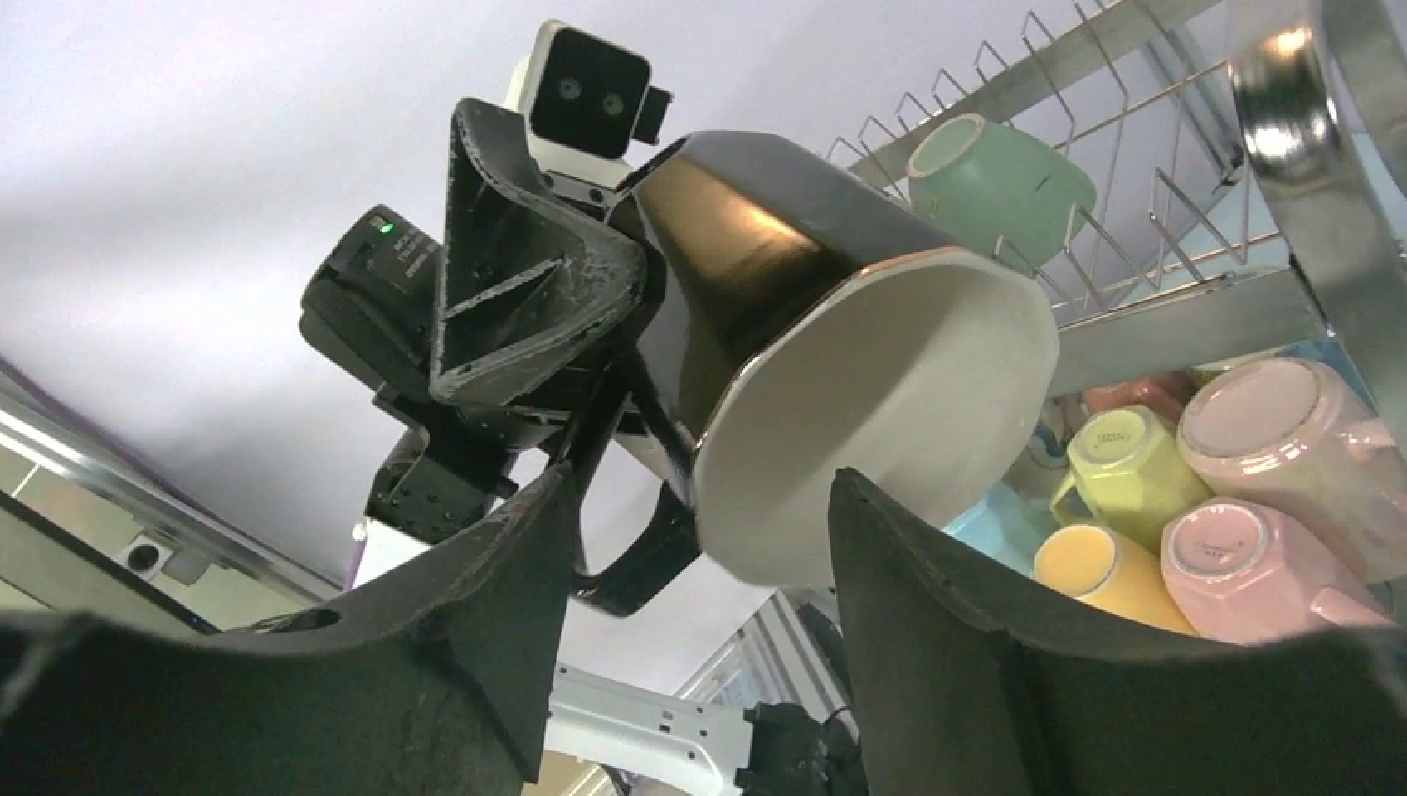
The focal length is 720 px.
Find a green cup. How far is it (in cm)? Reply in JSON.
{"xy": [999, 186], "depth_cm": 32.4}
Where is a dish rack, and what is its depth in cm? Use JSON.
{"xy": [1208, 305], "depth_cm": 21.8}
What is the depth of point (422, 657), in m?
0.067
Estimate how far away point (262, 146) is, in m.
0.615
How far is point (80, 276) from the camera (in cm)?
62.0
